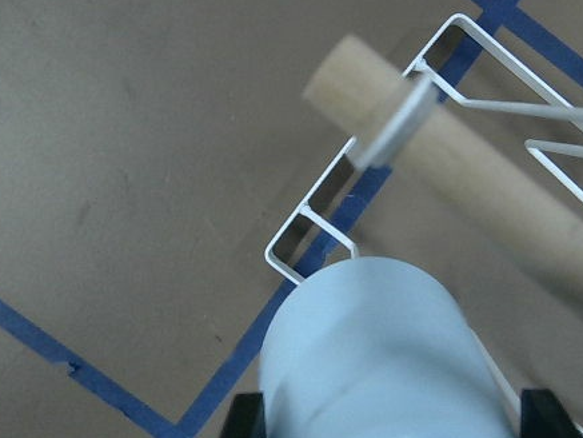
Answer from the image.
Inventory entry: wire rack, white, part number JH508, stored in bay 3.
> Which one is more distant from the lens: point (566,70) or point (360,95)? Answer in JSON.
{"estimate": "point (566,70)"}
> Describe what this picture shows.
A pale blue, cup-like object sits between dark gripper fingers above a white wire rack with a blurry wooden rod, on a brownish-grey surface marked with blue tape.
> Distance from camera: which is greater, the cup at pixel (383,399) or point (154,287)? Answer in JSON.
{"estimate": "point (154,287)"}
> Need depth of point (142,3) from the camera. I need it in metres. Answer in JSON.
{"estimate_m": 0.271}
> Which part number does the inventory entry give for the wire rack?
The part number given for the wire rack is JH508.
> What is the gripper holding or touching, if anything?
The gripper appears to be holding a smooth, pale blue rounded object that looks like a cup.
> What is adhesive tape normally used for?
Sticking or marking things
> From where this photo was taken, how far away is point (8,361) (metres)? Answer in JSON.
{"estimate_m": 0.291}
